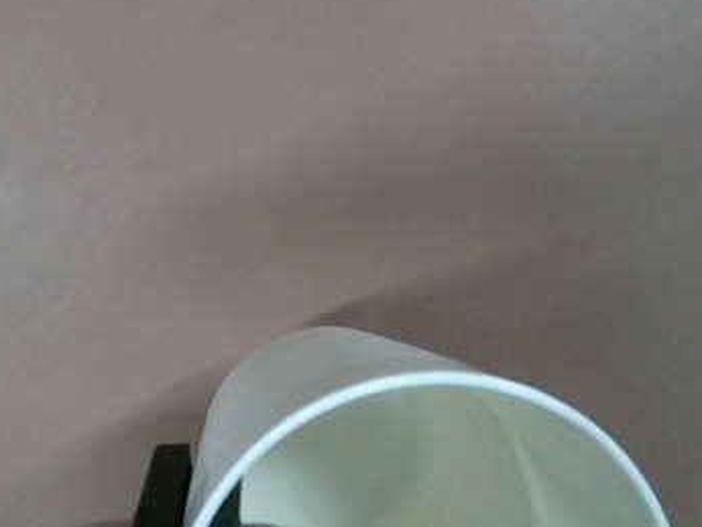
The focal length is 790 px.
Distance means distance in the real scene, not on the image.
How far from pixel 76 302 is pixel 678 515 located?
0.184 meters

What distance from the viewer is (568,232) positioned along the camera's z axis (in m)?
0.235

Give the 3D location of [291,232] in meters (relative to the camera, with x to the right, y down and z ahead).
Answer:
(-0.017, -0.009, 0.224)

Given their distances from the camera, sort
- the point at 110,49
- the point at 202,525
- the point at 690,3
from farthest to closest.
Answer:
1. the point at 690,3
2. the point at 110,49
3. the point at 202,525

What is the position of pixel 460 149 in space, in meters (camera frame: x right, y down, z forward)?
(0.031, -0.033, 0.229)

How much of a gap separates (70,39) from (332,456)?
13.4cm

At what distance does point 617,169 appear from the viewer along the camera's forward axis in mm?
236

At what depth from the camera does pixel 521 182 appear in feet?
0.761

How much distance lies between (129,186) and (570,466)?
13.4 centimetres

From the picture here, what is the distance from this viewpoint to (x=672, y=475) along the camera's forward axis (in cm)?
24.4

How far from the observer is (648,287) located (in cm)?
23.9

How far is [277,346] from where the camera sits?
0.209 m

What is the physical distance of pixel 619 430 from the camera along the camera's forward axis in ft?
0.791

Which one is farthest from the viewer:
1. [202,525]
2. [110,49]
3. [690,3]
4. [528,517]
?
[690,3]

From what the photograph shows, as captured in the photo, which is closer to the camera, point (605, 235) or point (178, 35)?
point (178, 35)

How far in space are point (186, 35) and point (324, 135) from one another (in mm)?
48

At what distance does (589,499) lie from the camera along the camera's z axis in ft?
0.492

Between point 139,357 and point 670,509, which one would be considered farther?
point 670,509

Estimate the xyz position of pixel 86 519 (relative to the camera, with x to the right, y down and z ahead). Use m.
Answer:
(-0.076, 0.074, 0.222)

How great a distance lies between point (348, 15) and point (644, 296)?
117 mm

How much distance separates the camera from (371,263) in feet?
0.747

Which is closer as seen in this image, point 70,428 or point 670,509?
point 70,428

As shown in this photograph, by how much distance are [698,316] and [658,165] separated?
0.147ft
